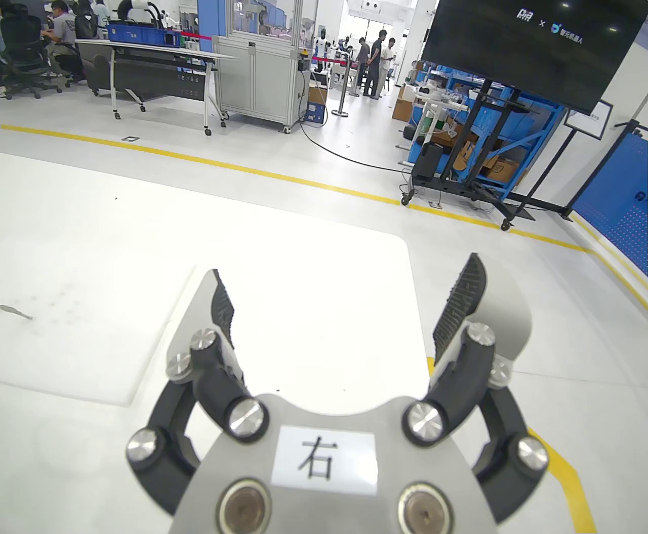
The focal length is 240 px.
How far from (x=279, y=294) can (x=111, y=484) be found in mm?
255

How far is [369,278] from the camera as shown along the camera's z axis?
40.7 cm

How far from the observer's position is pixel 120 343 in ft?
0.846

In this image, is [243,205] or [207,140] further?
[207,140]

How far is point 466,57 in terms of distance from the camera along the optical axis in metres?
1.590

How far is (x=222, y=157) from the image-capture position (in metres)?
2.209

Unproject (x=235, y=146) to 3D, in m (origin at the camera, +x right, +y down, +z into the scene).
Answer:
(-0.957, -1.113, 2.406)

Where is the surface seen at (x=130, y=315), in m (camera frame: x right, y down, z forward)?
(-0.247, 0.075, 0.283)

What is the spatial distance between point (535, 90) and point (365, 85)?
480.5cm

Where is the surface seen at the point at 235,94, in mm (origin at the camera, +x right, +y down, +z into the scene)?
(-1141, -1956, 2827)

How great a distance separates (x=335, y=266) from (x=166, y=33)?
10.809 ft

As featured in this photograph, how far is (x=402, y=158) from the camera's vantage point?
9.760 feet

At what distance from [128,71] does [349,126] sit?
2801 millimetres

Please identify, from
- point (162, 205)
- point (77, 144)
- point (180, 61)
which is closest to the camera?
point (162, 205)

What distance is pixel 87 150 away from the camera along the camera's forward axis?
75.14 inches

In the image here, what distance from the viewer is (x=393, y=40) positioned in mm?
5169

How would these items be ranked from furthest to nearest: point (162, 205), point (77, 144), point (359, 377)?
point (77, 144)
point (162, 205)
point (359, 377)

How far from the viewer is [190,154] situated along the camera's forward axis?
214.0 cm

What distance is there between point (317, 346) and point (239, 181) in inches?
75.87

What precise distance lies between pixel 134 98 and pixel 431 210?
3.692 meters

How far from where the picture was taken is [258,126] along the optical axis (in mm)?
2924

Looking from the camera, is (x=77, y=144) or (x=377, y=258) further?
(x=77, y=144)
